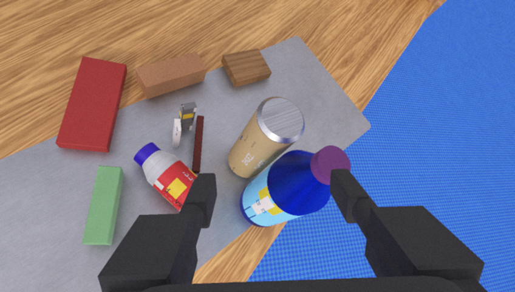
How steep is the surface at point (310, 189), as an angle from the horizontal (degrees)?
~62°.
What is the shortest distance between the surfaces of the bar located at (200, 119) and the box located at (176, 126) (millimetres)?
~20 mm.
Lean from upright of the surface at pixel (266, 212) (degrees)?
~0°.
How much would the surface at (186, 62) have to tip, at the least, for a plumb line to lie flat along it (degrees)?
~90°.
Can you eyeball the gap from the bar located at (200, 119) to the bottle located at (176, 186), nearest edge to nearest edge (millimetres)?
~7 mm.
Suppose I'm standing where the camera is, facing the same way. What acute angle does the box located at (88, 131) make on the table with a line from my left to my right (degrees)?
~90°.
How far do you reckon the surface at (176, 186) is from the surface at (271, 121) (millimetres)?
~131 mm.
